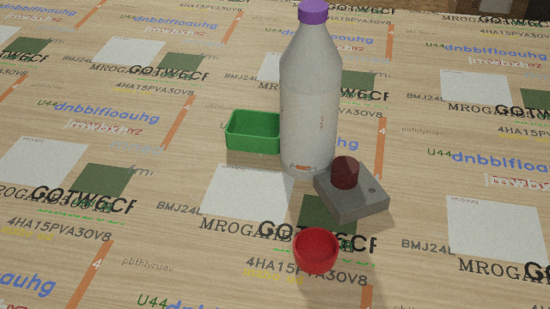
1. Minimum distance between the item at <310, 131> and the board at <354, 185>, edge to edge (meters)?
0.008 metres
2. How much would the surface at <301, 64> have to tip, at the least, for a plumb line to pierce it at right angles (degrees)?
63°
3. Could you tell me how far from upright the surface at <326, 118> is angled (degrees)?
0°
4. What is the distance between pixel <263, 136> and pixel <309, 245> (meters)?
0.192 metres
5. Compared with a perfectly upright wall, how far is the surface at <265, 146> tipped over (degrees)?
0°
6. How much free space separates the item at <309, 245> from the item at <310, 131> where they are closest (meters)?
0.090 metres
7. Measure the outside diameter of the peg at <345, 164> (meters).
0.031 metres
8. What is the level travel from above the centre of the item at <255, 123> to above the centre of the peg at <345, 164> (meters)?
0.143 metres
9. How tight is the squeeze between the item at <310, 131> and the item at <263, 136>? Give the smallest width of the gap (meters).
0.004 metres
